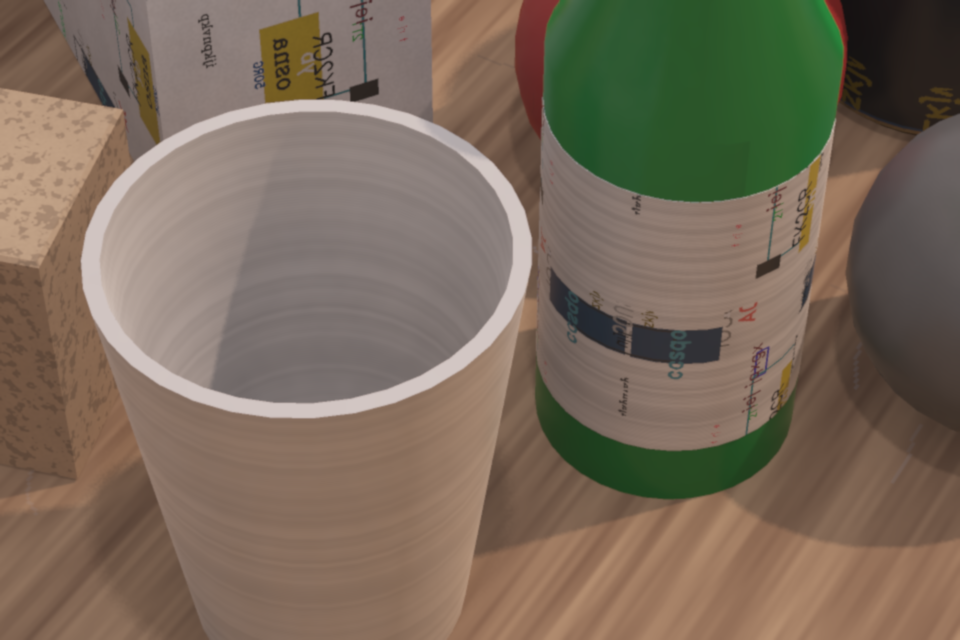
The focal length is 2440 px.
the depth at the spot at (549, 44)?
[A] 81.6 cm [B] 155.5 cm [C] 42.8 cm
[C] 42.8 cm
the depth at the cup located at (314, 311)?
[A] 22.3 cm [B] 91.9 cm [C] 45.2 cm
[C] 45.2 cm
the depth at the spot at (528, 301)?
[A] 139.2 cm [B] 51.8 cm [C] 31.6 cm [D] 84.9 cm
[B] 51.8 cm
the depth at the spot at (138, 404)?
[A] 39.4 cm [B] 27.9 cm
[A] 39.4 cm
